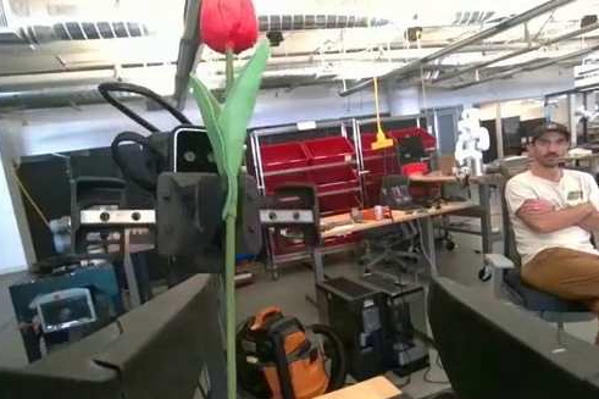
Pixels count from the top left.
<question>Quick one: lateral offset from the jaws to the red tulip near column 229, row 25? Answer in a sentence.</question>
<answer>I need to move sideways to line up with the red tulip near column 229, row 25, and the move is 1.7 inches to the left.</answer>
<question>Advance the TCP 4 inches along its approach direction: would it remain short of the red tulip near column 229, row 25?</question>
<answer>yes</answer>
